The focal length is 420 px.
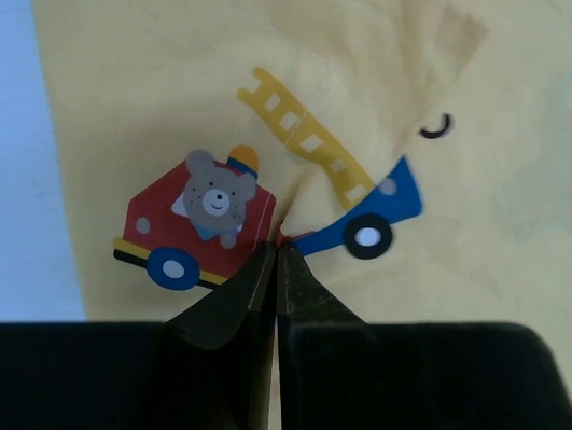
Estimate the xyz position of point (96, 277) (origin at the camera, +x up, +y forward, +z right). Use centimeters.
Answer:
(-2.3, 15.8, -7.0)

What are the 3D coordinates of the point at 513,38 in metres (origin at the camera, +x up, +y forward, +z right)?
(0.052, 0.122, 0.067)

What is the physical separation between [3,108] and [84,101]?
2.9 centimetres

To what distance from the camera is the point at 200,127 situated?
0.138 metres

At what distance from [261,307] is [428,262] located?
0.253 ft

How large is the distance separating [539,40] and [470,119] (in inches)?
1.15

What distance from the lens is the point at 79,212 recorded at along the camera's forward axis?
0.497 ft

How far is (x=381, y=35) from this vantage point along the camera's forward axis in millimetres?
125

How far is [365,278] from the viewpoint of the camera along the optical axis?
5.80 inches

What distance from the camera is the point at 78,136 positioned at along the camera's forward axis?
0.144 meters

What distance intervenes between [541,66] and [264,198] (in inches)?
3.71

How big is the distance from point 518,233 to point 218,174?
103 millimetres

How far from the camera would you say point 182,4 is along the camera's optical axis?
0.422 ft

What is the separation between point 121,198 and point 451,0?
123 millimetres

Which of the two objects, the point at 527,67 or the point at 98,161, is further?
the point at 98,161

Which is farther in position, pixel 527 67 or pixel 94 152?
pixel 94 152

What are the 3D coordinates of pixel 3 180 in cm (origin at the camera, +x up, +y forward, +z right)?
(1.2, 15.0, -10.1)

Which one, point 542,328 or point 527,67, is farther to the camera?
point 542,328

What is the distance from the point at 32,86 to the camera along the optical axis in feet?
0.461

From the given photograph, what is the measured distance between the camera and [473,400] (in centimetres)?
3.0

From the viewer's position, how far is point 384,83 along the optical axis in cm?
12.9
